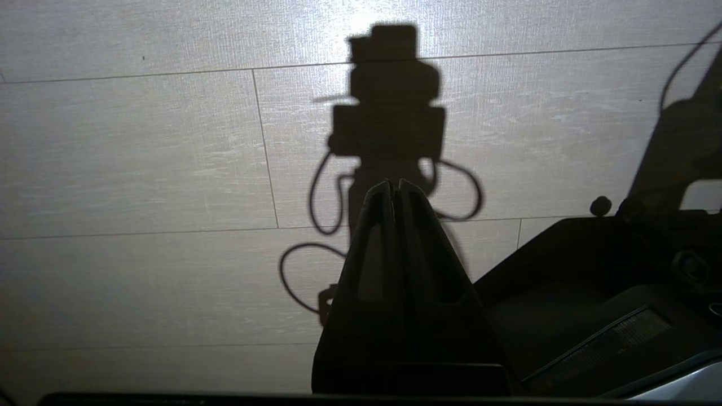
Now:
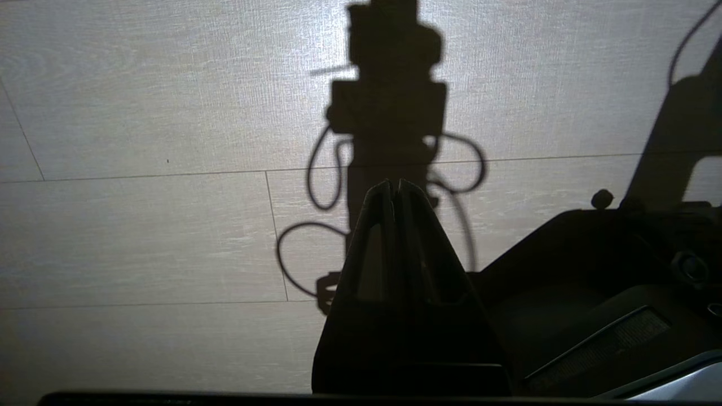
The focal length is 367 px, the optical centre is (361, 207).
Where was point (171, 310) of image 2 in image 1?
[151, 240]
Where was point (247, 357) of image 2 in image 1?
[235, 296]
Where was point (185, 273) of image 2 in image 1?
[165, 196]
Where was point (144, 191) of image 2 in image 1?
[117, 95]
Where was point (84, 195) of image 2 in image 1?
[51, 102]
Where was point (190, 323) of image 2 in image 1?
[171, 257]
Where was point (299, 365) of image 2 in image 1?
[291, 306]
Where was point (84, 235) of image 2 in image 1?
[53, 150]
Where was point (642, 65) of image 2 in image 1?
out of view
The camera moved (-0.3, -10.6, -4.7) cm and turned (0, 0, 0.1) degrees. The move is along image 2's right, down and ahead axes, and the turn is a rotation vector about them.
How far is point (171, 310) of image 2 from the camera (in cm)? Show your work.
In image 1: (151, 240)
Lens distortion: small
With the camera's turn undone = (151, 240) rotated by (0, 0, -0.1) degrees = (151, 240)
Shift in y = 240 − 310 = -70 px
Pixels from centre = 240 − 207 = 33 px
Depth = (focal length × move down − pixels from centre × move ahead) ÷ shift = (367 × (-10.6) − 33 × (-4.7)) ÷ (-70) = (-3890.2 − (-155.1)) ÷ (-70) = -3735.1 ÷ (-70) = 53.4 cm
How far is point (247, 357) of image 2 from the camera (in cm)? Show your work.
In image 1: (235, 296)
Lens distortion: small
With the camera's turn undone = (235, 296) rotated by (0, 0, -0.1) degrees = (235, 296)
Shift in y = 296 − 357 = -61 px
Pixels from centre = 296 − 207 = 89 px
Depth = (focal length × move down − pixels from centre × move ahead) ÷ shift = (367 × (-10.6) − 89 × (-4.7)) ÷ (-61) = (-3890.2 − (-418.3)) ÷ (-61) = -3471.9 ÷ (-61) = 56.9 cm
